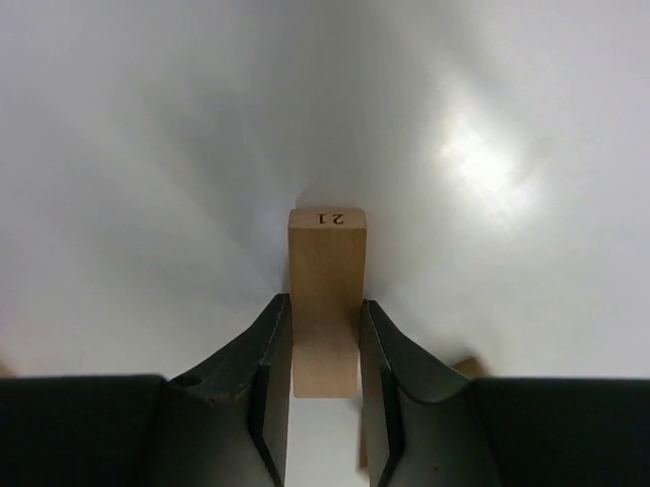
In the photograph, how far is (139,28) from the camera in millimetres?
112

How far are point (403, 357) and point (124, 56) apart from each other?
0.375ft

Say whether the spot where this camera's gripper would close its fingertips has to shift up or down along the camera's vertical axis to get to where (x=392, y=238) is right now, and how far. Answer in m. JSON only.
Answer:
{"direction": "up", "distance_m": 0.025}

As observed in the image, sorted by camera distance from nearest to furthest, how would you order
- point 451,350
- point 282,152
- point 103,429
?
point 103,429 < point 282,152 < point 451,350

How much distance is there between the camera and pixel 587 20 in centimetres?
10.2

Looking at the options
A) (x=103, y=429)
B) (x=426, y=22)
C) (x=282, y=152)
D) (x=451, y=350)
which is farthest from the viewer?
(x=451, y=350)

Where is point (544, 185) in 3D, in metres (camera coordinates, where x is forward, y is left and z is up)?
(0.122, -0.066, 0.020)

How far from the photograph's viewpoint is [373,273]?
143 mm

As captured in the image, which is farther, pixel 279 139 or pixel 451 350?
pixel 451 350

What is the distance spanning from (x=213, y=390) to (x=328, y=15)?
0.10 m

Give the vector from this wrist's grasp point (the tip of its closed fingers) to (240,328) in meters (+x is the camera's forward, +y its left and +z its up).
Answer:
(0.012, 0.034, -0.011)

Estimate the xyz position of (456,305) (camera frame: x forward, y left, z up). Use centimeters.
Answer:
(14.6, -4.5, -2.1)

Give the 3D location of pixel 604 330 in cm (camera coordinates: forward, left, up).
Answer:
(14.5, -10.0, -3.0)

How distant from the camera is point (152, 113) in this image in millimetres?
123

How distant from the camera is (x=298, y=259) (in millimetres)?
126

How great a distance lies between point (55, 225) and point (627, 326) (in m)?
0.21

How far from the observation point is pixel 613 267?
5.24 inches

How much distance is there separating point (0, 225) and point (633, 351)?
24.2 cm

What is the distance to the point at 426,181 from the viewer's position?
12.5cm

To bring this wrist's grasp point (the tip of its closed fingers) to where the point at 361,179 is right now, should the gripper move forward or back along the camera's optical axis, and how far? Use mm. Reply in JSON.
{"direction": "back", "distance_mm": 22}

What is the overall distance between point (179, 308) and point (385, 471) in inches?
4.47

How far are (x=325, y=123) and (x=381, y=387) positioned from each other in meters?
0.08

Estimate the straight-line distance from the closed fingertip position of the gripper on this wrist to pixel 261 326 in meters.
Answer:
0.04

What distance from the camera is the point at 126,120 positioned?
0.409 ft

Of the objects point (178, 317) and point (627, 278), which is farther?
point (178, 317)

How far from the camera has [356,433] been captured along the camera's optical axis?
0.607 feet

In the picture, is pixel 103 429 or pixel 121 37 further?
pixel 121 37
